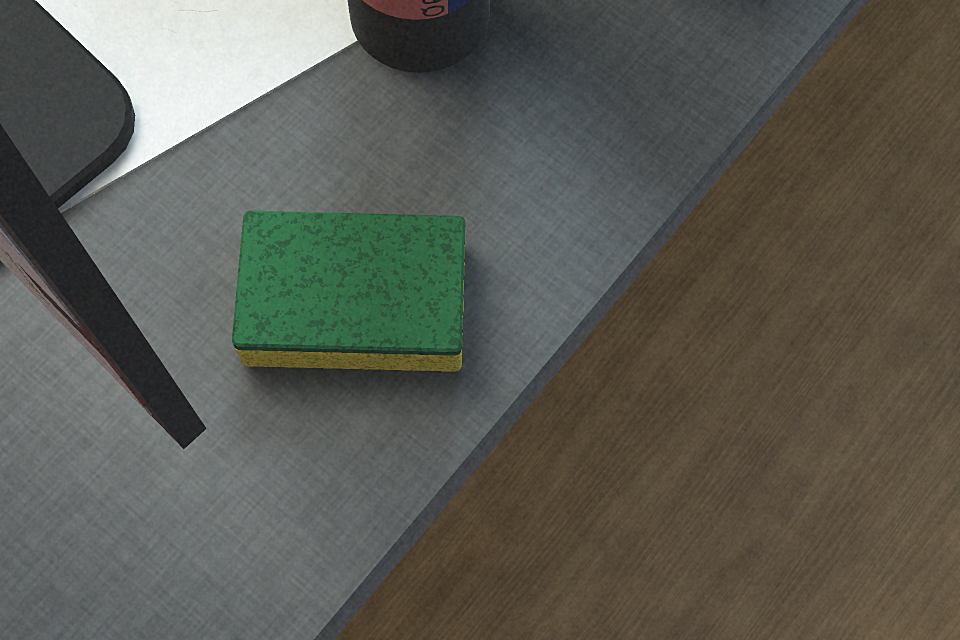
* **width of the sponge at x=350, y=291:** 2.3 inches
* **the sponge at x=350, y=291 measured length:** 3.3 inches
* **the sponge at x=350, y=291 z-depth:** 19.3 inches
